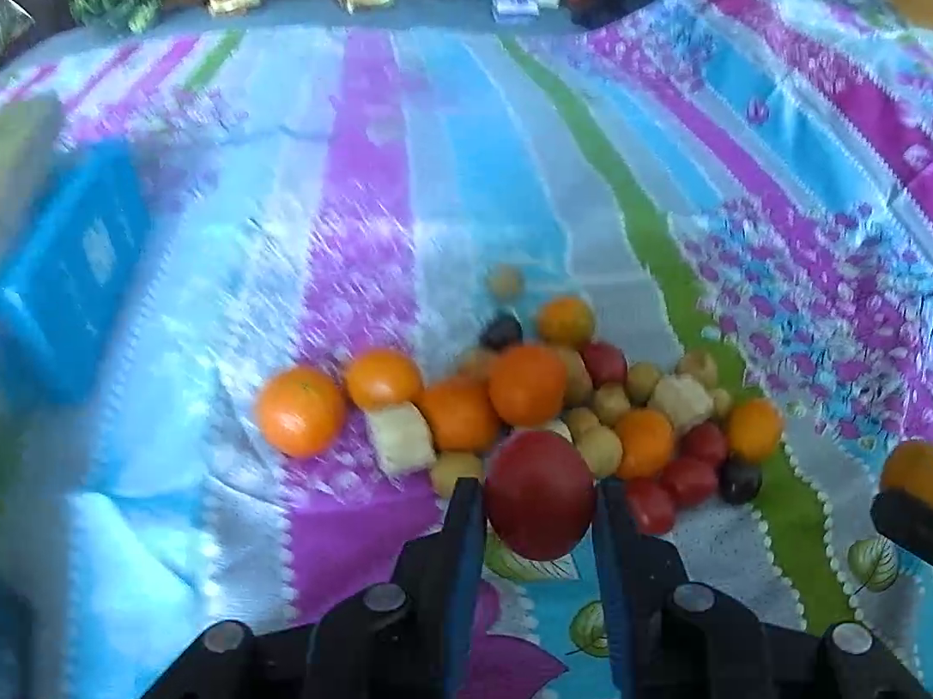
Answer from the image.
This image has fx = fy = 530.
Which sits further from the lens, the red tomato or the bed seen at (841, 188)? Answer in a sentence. The bed is farther.
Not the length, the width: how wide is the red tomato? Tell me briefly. 24 mm wide.
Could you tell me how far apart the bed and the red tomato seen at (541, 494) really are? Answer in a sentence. It comes to 609 mm.
